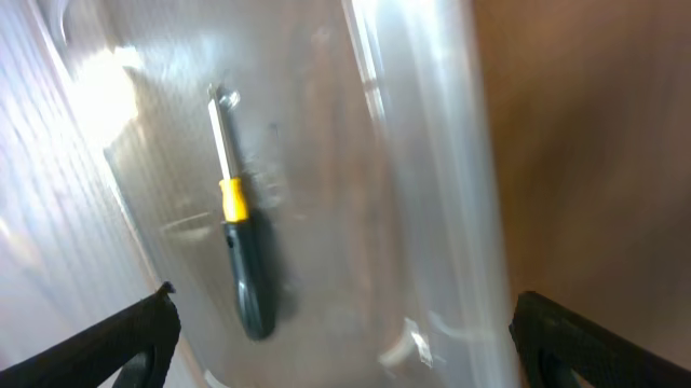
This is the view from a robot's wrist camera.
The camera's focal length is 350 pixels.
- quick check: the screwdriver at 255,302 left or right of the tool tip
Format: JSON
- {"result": "left"}
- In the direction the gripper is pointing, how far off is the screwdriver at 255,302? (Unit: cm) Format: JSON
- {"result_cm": 9.4}
